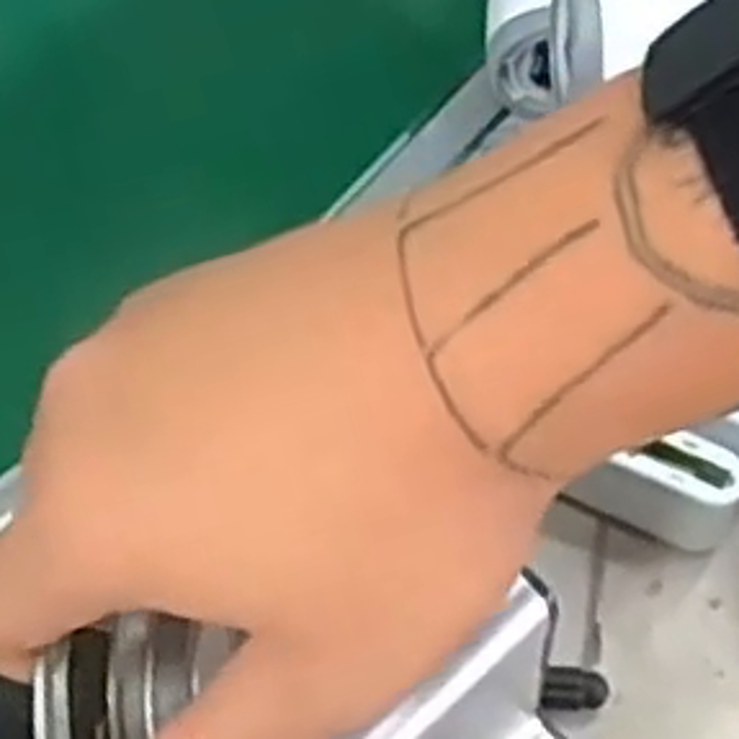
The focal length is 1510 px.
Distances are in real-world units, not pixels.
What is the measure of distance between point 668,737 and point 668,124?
30.6 centimetres

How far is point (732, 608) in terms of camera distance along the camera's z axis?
520mm

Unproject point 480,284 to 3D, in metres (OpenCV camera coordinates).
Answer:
(0.018, -0.014, 0.242)

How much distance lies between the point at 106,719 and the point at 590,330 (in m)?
0.142

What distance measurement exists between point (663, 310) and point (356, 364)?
0.176ft

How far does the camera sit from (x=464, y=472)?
0.254m

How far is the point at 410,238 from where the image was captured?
258 mm

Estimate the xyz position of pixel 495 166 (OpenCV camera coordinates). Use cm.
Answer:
(2.1, -3.4, 25.4)

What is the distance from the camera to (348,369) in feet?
0.833

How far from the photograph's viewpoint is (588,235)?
0.765 ft

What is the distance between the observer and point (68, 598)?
282mm

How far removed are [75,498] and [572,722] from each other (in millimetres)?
261

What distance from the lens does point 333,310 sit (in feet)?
0.849

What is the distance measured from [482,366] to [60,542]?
0.088m

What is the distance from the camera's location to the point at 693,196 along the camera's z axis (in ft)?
0.742

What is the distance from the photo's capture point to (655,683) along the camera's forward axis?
50.2 cm

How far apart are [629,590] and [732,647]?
39mm

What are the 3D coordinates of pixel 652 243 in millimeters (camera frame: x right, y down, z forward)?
(43, -19, 228)
